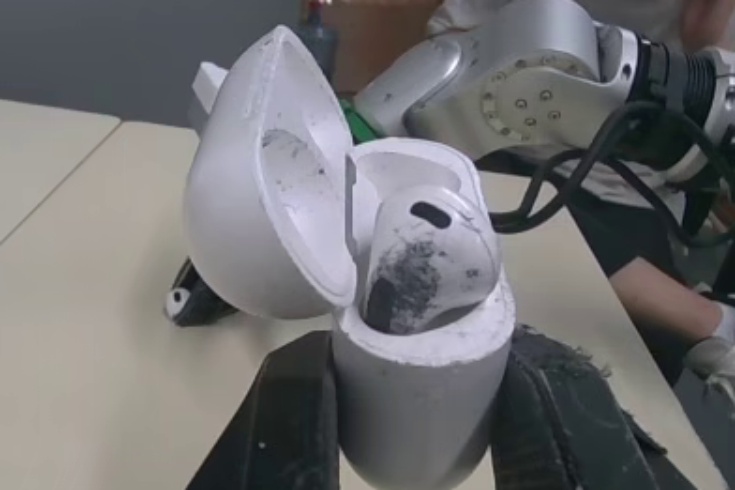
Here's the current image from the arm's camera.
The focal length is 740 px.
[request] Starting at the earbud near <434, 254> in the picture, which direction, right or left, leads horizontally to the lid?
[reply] Left
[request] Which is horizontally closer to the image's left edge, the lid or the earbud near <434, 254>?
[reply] The lid
